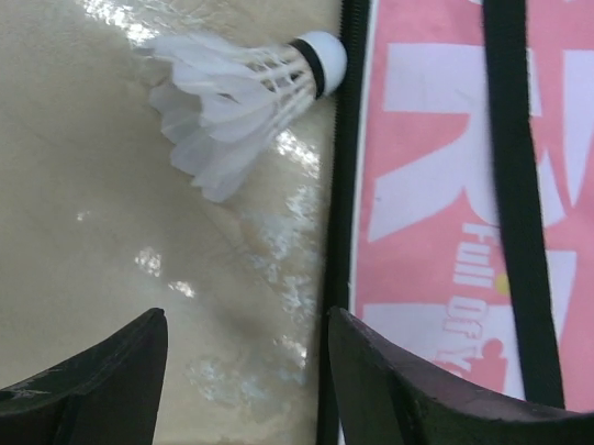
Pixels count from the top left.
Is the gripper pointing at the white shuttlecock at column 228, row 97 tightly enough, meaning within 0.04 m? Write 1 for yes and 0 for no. 0
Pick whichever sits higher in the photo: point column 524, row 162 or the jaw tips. point column 524, row 162
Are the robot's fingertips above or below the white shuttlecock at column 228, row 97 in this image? below
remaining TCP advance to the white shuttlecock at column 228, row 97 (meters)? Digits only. 0.056
